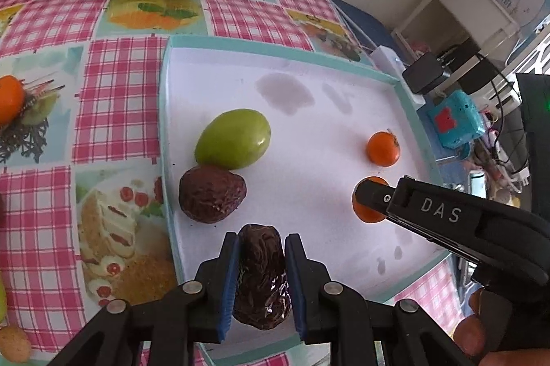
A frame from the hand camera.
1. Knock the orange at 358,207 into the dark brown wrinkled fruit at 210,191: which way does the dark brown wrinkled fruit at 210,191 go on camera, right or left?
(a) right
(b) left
(b)
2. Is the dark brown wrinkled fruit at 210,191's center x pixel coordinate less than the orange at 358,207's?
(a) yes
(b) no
(a)
